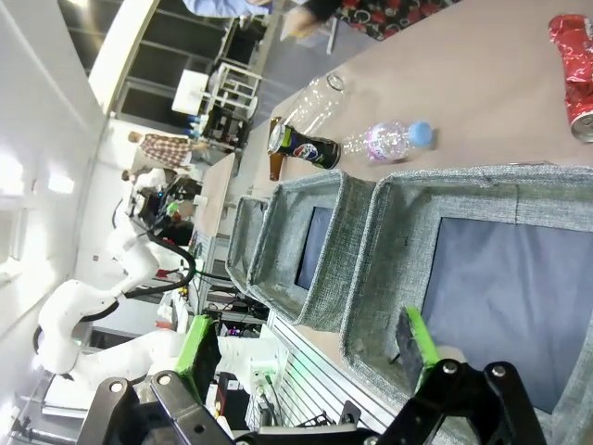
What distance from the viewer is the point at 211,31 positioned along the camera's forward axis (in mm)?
5254

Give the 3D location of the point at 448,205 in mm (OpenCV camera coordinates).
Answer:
(173, -27, 356)

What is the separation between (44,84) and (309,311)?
341.3 centimetres

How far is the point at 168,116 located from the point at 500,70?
595.1 centimetres

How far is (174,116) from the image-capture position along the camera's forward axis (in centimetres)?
544.3

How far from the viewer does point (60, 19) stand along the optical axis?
2.08 meters

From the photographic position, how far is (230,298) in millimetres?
2625

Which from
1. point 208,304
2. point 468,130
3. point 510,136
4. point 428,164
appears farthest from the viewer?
point 208,304

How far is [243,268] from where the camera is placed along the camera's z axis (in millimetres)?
966

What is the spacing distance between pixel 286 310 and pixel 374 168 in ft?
0.88

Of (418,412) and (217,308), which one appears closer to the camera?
(418,412)

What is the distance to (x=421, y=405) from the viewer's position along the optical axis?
0.272 ft

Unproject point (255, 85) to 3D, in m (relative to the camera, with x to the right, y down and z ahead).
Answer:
(-0.645, -2.219, 4.868)

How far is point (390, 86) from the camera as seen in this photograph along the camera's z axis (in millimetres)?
528

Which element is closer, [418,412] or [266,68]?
[418,412]

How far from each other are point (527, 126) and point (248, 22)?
18.558ft

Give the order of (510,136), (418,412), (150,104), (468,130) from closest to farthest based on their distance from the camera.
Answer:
(418,412), (510,136), (468,130), (150,104)

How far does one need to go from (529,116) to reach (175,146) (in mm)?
4749

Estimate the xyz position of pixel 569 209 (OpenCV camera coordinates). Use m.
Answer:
(0.238, -0.017, 0.224)

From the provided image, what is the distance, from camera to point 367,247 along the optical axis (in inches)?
14.68

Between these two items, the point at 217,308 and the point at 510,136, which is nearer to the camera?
the point at 510,136

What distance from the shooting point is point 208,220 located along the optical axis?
2574mm

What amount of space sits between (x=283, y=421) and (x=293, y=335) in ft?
0.86
